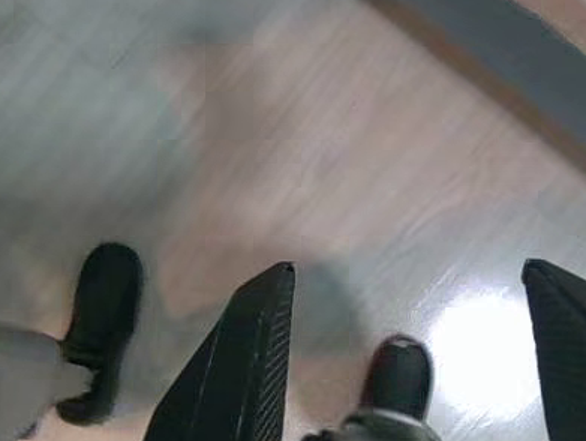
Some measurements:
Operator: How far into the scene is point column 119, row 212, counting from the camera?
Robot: 0.681 m
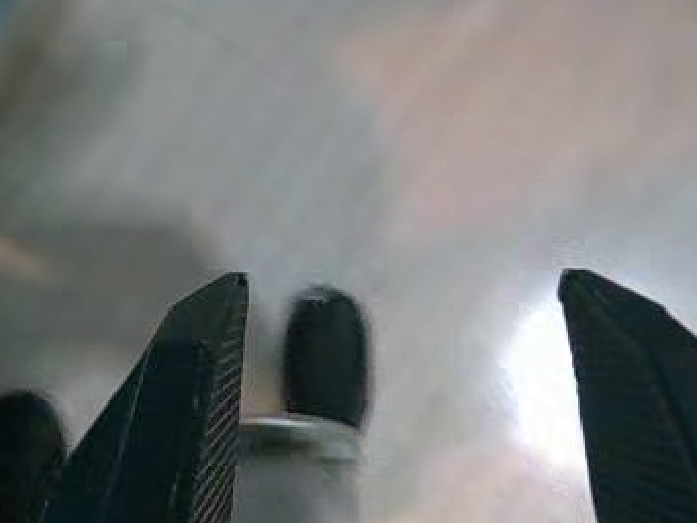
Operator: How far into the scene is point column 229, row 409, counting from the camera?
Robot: 0.092 m
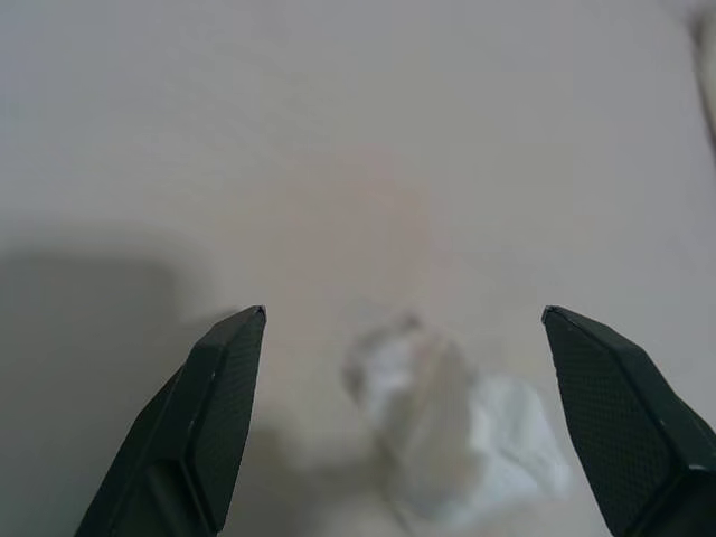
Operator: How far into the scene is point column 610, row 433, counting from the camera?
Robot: 0.078 m
